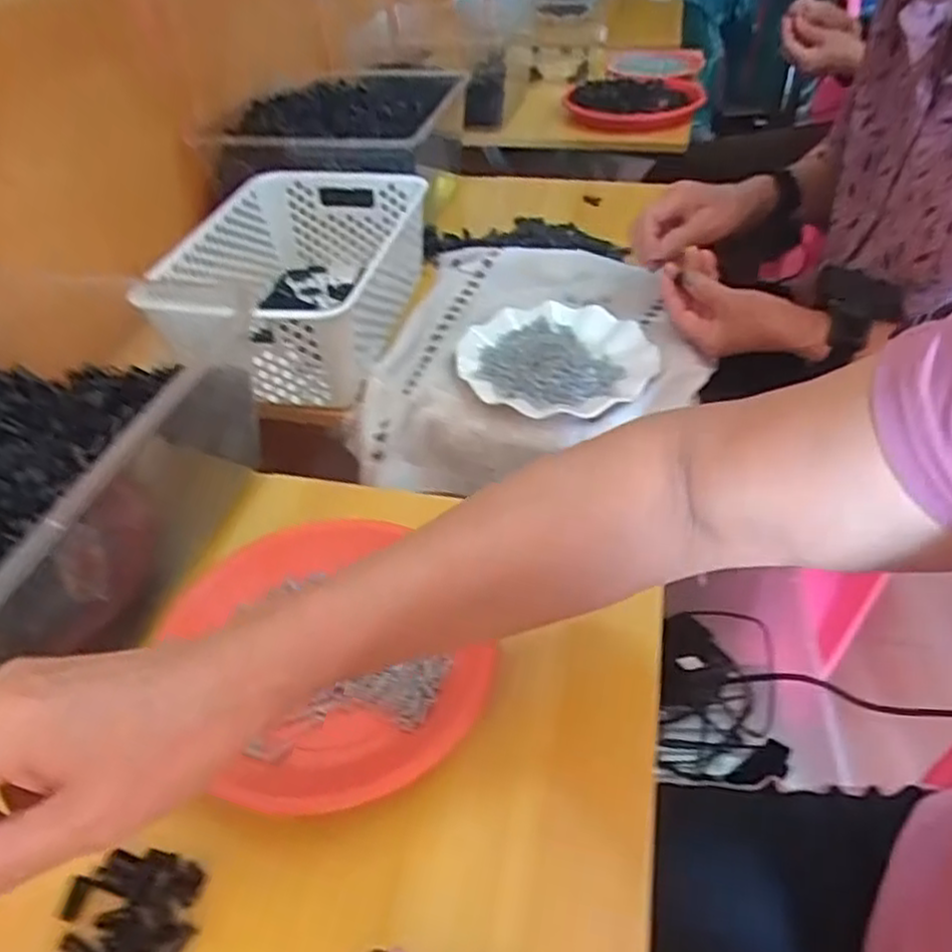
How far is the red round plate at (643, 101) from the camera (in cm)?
136.2
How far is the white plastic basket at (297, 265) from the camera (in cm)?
77.0
